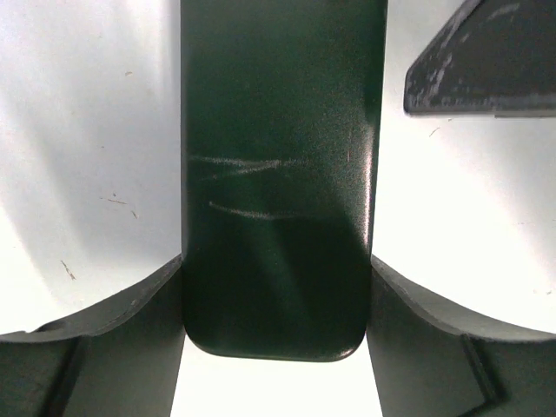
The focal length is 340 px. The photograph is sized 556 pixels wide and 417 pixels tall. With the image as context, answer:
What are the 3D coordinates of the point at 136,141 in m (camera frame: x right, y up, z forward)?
(-0.062, 0.030, 0.145)

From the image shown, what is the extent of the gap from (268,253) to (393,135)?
7.8cm

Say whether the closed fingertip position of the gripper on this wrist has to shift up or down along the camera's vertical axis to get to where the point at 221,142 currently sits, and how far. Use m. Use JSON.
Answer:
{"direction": "up", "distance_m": 0.041}

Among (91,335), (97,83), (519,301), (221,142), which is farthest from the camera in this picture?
(519,301)

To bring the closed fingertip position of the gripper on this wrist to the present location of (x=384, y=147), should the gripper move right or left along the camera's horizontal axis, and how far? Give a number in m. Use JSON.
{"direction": "right", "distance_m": 0.048}

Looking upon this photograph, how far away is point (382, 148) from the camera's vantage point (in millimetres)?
151

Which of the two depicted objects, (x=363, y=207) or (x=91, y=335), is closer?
(x=91, y=335)

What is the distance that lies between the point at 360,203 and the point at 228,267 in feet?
0.169

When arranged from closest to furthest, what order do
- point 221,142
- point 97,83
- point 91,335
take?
point 91,335 → point 221,142 → point 97,83

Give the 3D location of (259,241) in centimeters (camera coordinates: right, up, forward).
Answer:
(-0.8, -1.1, 11.9)

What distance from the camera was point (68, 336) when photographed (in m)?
0.058

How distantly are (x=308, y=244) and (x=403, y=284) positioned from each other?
3.4 centimetres

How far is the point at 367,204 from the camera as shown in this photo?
0.385 ft

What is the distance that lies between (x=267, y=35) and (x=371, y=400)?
17.0 centimetres

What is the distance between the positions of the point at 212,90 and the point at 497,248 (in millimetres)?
146

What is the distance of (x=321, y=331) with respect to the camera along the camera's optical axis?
0.404ft

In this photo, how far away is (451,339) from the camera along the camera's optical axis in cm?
6.6

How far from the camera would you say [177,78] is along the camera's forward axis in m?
0.142

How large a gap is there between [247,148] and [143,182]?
0.058 m

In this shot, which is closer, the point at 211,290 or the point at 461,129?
the point at 211,290

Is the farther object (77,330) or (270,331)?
(270,331)

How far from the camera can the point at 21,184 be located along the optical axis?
145mm

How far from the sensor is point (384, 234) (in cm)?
15.6

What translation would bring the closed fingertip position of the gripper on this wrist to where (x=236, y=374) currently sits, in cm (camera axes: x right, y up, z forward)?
(-1.9, -6.1, 1.3)

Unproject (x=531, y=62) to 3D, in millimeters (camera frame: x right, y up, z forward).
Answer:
(52, 31, 70)

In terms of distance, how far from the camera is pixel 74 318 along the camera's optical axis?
0.079m

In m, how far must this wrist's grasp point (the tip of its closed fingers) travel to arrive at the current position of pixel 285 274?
0.029
